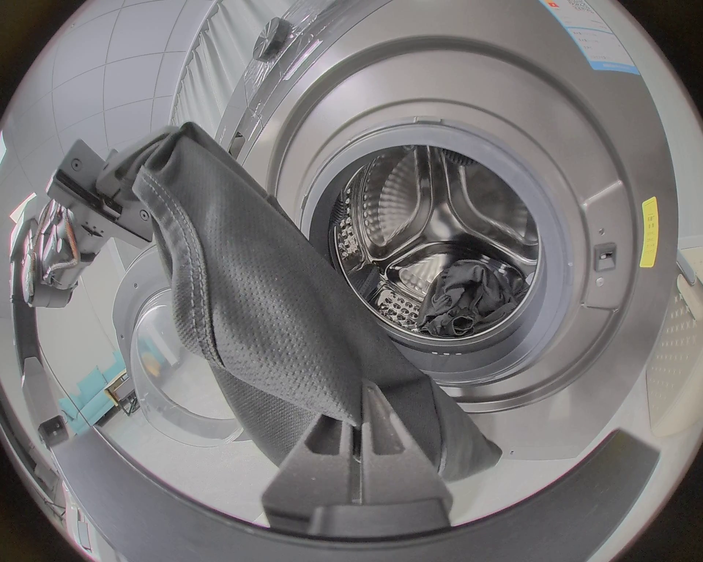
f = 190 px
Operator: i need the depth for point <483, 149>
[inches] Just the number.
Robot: 4.1
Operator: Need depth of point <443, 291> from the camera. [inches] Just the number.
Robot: 14.3
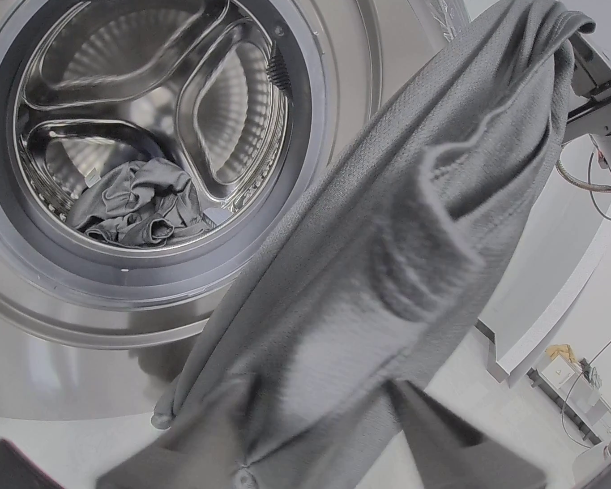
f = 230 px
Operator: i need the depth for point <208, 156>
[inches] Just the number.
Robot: 17.8
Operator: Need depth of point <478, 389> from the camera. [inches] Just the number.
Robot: 40.0
